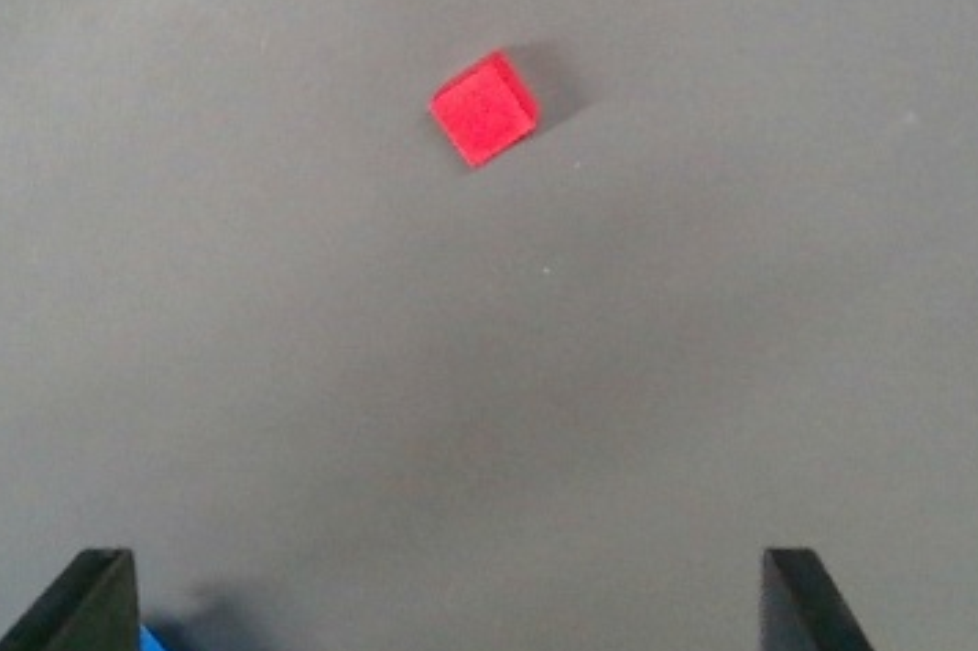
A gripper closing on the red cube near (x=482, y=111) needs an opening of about 0.041 meters.
